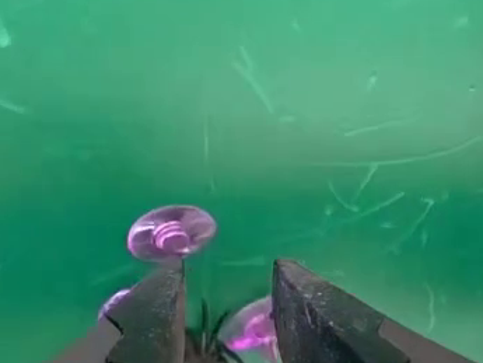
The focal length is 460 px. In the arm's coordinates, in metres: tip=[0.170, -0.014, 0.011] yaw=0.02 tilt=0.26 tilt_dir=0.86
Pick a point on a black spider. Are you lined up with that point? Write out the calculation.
Black spider: pixel (209, 352)
Going straight down, the gripper lands at: (218, 258)
Error right in the image ≈ -0.004 m
Error up in the image ≈ -0.028 m
Image right, in the arm's axes = (cos(yaw), sin(yaw)) = (cos(0.02), sin(0.02)) = (1.000, 0.020)
Image up, in the arm's axes = (-sin(yaw), cos(yaw)) = (-0.020, 1.000)
Move = error right × image right + error up × image up = -0.004 × (1.000, 0.020) + (-0.028) × (-0.020, 1.000) = (-0.003, -0.028) m
Target = tip + move = (0.170, -0.014) + (-0.003, -0.028) = (0.167, -0.042) m
Distance to move = √((-0.003)² + (-0.028)²) = 0.028 m
Lined up (within 0.02 m)? 0.028 ≥ 0.02, so no
